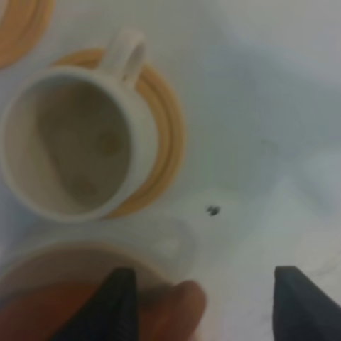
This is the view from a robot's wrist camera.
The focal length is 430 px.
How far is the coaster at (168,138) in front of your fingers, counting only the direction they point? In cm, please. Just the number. 9.0
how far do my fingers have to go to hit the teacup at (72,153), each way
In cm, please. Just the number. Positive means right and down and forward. [-6.2, -0.5, 9.0]
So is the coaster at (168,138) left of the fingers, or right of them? left
